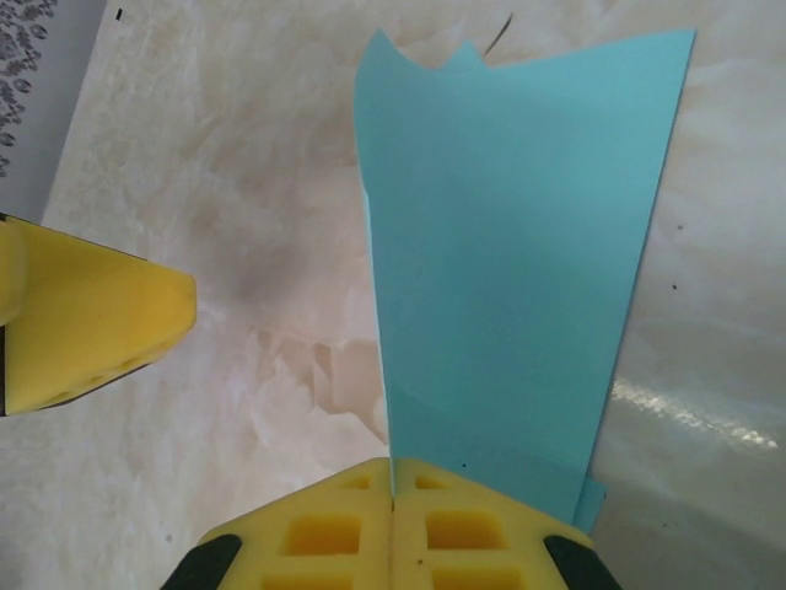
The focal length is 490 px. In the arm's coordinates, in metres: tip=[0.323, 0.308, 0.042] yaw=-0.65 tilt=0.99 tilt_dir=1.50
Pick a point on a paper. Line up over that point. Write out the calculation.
Paper: at (511, 177)
Spot straight below the gripper: (477, 478)
Offset right in the picture ≈ 0.017 m
Offset up in the picture ≈ 0.073 m
Picture right, in the arm's axes = (cos(yaw), sin(yaw)) = (cos(-0.65), sin(-0.65)) = (0.796, -0.605)
Picture up, in the arm's axes = (-sin(yaw), cos(yaw)) = (0.605, 0.796)
Move = offset right · picture right + offset up · picture up = 0.017 · (0.796, -0.605) + 0.073 · (0.605, 0.796) = (0.058, 0.048) m
Target = tip + move = (0.323, 0.308) + (0.058, 0.048) = (0.381, 0.356) m
Length of the move = √(0.058² + 0.048²) = 0.075 m
Already lined up (within 0.02 m)? 0.075 ≥ 0.02, so no
